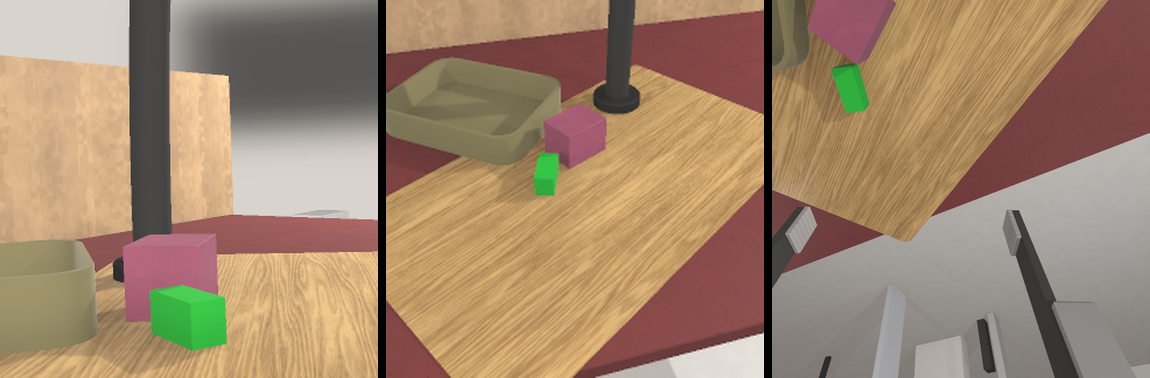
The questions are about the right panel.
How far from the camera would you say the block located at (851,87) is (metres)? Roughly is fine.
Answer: 0.32 metres
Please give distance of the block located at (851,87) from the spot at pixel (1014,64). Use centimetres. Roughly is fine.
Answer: 24 centimetres
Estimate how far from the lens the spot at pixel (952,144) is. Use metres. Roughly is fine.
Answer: 0.42 metres
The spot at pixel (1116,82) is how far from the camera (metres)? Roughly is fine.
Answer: 0.39 metres
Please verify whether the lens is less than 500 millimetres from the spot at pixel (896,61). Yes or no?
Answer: yes
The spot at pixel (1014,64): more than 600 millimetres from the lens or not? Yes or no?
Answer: no
